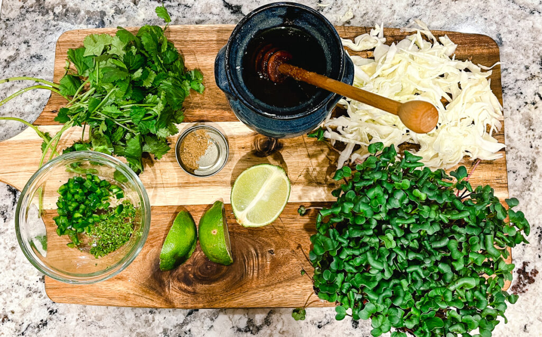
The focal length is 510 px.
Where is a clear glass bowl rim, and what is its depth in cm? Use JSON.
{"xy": [130, 254], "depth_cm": 42.2}
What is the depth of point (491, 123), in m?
0.44
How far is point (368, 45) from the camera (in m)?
0.44
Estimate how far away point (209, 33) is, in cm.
44.6
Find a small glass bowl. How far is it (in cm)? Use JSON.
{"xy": [45, 228], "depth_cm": 44.1}
